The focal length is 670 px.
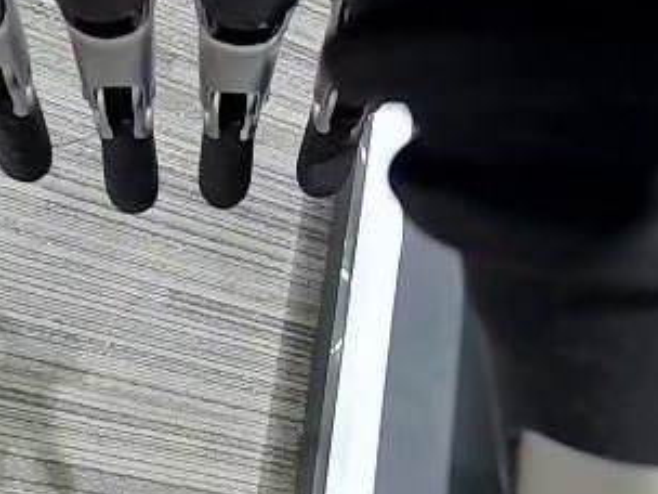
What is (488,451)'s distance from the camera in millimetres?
499

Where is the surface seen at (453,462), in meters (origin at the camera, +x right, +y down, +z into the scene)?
(0.085, 0.151, 0.484)

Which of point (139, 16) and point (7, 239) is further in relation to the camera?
point (7, 239)

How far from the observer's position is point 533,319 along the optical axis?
0.066 meters

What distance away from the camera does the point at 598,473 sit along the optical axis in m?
0.070

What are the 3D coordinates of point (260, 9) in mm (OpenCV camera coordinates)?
(-13, -44, 132)

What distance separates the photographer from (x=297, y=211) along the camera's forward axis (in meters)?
0.650

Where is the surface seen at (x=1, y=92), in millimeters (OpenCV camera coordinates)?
(-69, -33, 138)

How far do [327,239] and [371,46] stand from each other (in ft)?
1.935

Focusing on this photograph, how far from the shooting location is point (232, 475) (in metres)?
0.545

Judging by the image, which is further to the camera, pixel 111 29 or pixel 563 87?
pixel 111 29

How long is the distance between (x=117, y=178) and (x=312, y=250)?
463mm

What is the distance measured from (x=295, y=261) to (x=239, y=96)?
471mm

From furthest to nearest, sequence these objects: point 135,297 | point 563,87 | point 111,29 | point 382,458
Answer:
1. point 135,297
2. point 382,458
3. point 111,29
4. point 563,87

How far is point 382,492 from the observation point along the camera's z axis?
1.493ft

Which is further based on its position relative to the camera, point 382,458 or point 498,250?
point 382,458

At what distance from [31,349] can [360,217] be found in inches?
10.83

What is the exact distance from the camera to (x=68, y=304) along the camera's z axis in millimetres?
521

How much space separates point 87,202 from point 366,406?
0.286 m

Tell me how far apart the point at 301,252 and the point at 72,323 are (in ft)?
0.733

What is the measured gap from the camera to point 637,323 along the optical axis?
0.061m

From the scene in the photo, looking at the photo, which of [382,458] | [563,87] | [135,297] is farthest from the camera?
[135,297]

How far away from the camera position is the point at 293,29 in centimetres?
71.0
